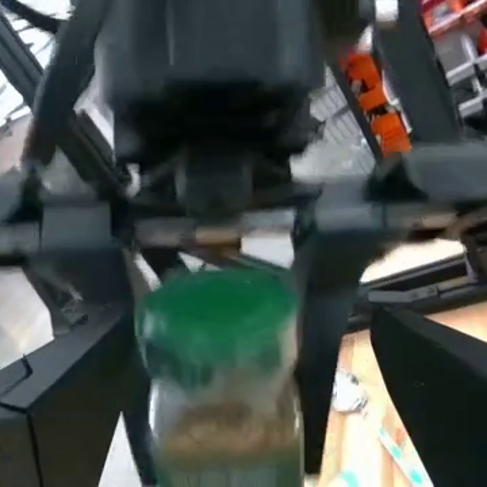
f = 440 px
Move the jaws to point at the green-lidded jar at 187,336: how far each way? 0.6 inches to the left, 0.0 inches down
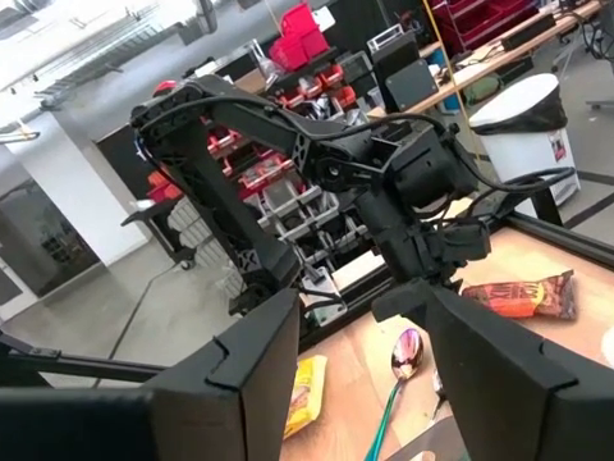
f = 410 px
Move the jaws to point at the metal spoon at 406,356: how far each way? 3.5 inches to the right, 10.1 inches down
